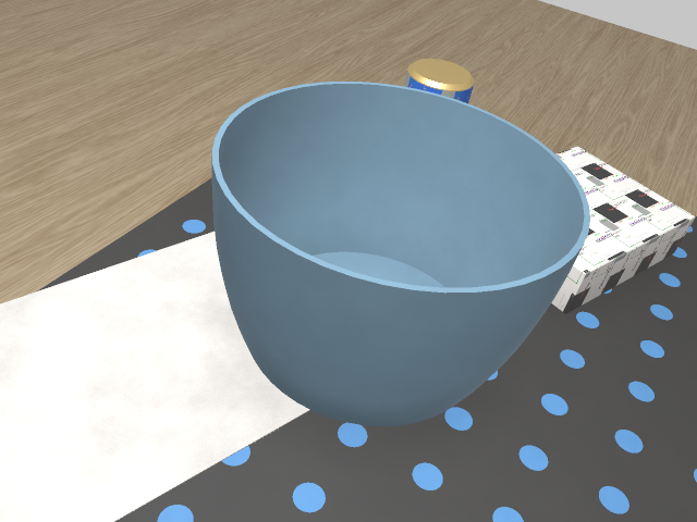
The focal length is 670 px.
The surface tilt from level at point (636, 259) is 90 degrees.
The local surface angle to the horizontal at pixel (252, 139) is 87 degrees.
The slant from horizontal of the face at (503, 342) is 83 degrees.
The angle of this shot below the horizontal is 39 degrees.
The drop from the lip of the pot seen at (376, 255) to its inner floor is 14.9cm.
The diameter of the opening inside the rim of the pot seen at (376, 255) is 23.9cm.
